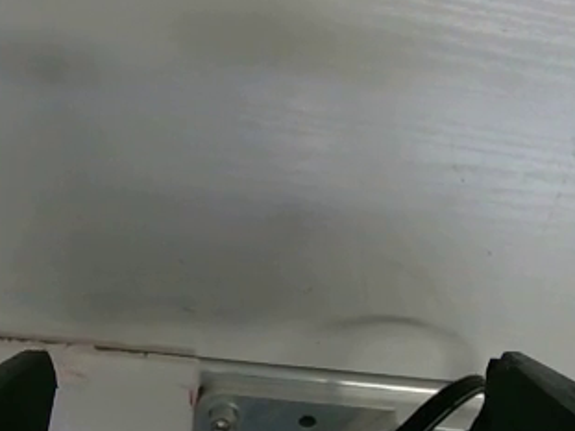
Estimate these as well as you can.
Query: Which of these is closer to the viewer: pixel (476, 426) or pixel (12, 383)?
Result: pixel (12, 383)
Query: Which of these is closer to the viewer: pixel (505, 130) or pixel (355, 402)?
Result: pixel (505, 130)
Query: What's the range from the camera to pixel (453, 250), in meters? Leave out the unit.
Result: 0.236
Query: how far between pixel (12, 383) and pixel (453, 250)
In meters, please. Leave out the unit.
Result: 0.152
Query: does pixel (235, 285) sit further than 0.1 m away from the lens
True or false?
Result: true
